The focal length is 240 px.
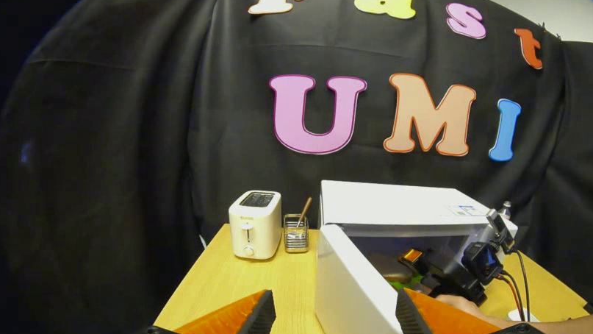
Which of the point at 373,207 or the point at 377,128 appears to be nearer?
the point at 373,207

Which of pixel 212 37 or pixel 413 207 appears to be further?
pixel 212 37

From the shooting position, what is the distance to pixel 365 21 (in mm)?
651

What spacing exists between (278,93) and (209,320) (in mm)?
743

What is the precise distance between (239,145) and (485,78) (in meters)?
0.968

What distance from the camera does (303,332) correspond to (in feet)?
1.096

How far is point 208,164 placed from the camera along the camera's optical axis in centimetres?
80.3

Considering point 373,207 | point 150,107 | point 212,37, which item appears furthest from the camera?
point 212,37

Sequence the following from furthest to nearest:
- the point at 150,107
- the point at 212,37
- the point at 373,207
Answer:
1. the point at 212,37
2. the point at 150,107
3. the point at 373,207

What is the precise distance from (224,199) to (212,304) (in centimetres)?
48.9

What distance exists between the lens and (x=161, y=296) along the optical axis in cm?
61.0

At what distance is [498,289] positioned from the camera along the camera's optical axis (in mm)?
359

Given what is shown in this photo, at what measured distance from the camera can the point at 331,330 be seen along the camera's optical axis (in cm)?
29.0

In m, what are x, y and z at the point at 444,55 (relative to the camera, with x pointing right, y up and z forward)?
(0.499, 0.482, 0.635)

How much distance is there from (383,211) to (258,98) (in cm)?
58.1

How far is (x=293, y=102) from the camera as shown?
0.743 meters

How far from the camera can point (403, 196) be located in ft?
1.591

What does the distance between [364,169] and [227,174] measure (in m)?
0.479

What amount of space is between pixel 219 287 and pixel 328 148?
0.563 meters

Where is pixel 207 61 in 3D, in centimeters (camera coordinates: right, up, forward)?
(-33.3, 43.3, 72.7)

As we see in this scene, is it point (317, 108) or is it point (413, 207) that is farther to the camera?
point (317, 108)

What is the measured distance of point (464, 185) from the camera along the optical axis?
2.387 feet

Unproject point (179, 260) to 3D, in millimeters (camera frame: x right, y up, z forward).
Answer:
(-457, -372, 742)
